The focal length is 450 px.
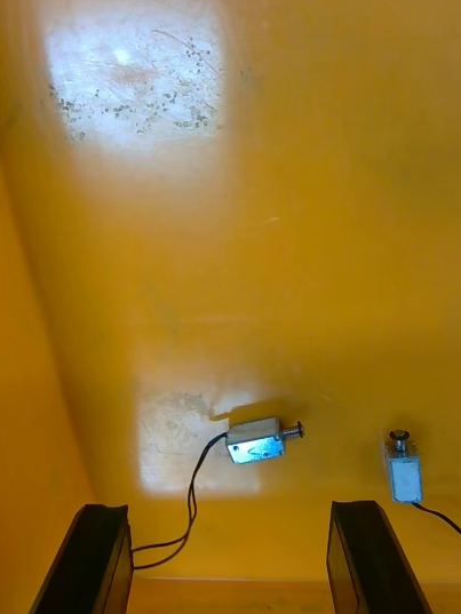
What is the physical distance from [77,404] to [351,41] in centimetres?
15.8

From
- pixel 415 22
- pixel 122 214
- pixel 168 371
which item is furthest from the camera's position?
pixel 168 371

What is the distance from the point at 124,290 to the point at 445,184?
0.110 m

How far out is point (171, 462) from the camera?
0.615ft

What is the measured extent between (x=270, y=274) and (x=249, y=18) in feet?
0.247

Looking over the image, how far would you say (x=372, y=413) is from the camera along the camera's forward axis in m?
0.168

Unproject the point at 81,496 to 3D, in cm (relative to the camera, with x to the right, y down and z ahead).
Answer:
(-6.3, 8.0, 18.9)

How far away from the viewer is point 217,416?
0.577 feet

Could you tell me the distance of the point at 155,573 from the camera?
0.703 feet

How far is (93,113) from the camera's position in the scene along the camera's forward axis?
0.139m

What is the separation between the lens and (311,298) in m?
0.154

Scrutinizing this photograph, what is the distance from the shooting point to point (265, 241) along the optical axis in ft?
0.485

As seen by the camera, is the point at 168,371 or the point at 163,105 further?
the point at 168,371

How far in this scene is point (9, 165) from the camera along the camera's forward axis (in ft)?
0.484

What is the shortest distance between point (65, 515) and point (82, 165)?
13.4 cm

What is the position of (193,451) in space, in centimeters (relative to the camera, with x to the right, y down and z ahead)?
(-1.5, 5.9, 18.4)

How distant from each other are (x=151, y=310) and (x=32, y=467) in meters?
0.071

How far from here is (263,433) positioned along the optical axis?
169 mm

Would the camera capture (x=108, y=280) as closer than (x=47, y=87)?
No

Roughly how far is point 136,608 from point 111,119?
0.681 feet

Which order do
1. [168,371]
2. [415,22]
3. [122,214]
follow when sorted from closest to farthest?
[415,22] < [122,214] < [168,371]

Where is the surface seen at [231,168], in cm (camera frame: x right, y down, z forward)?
(0.0, -4.3, 14.0)

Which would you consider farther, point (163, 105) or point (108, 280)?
point (108, 280)
